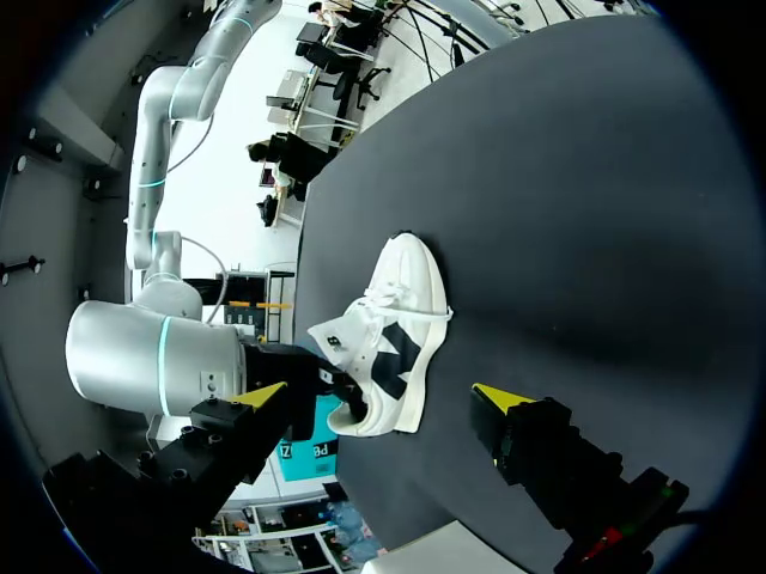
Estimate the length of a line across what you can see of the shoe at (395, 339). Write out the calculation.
Real size ≈ 12.9 cm
Edges: (331, 320), (434, 351)
Apparent size = √((434 - 331)² + (351 - 320)²) = 108 px
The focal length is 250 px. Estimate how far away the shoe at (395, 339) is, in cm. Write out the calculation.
Depth = focal length × real size / apparent size = 250 × 12.9 / 108 = 29.9 cm
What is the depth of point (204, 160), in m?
2.364
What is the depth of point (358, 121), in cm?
262.8
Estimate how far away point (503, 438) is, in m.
0.063
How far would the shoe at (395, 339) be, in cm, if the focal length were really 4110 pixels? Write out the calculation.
Depth = focal length × real size / apparent size = 4110 × 12.9 / 108 = 490.9 cm
